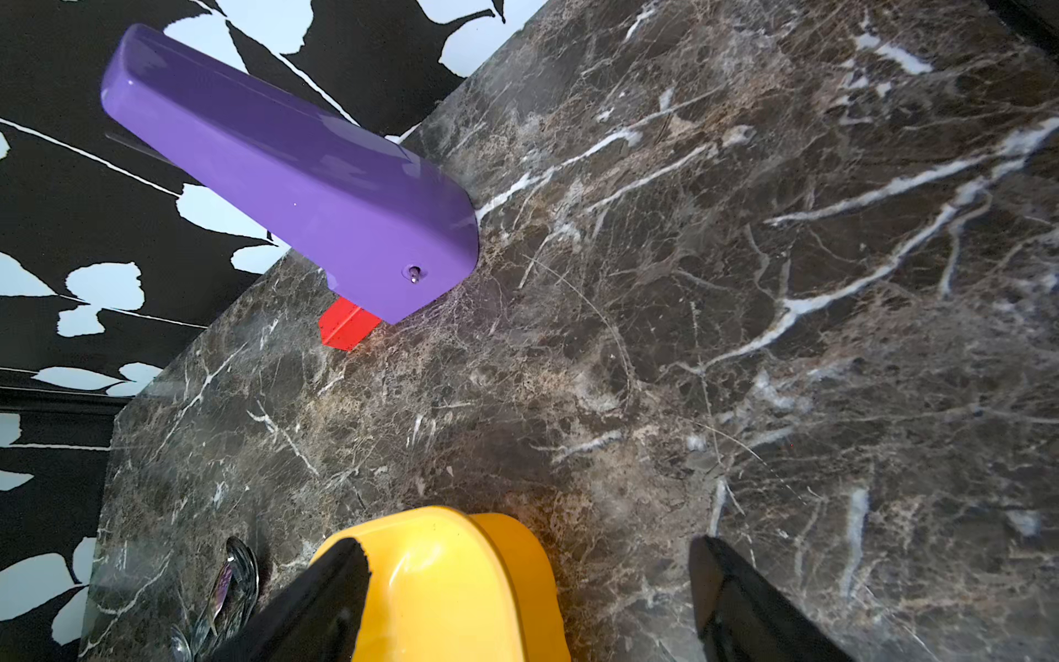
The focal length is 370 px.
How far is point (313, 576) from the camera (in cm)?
7.7
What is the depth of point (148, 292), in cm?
51.2
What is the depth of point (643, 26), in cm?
27.1
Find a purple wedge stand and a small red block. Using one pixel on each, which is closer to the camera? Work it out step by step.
Purple wedge stand: at (340, 191), depth ≈ 22.3 cm
Small red block: at (347, 323), depth ≈ 33.4 cm
Depths: 22.3 < 33.4
Answer: purple wedge stand
